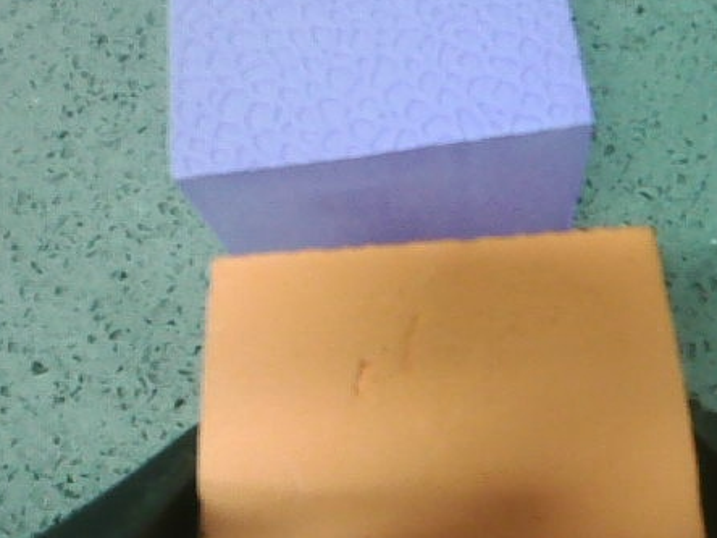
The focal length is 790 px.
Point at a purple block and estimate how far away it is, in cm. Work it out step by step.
Pixel: (377, 84)
Edges: (171, 91), (587, 91)
Apparent span = 587 - 171 = 416 px
Real span ≈ 6.0 cm
Depth = focal length · real span / apparent span = 790 · 6.0 / 416 = 11.4 cm
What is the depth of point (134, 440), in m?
0.158
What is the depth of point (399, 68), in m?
0.115
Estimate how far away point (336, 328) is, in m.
0.098
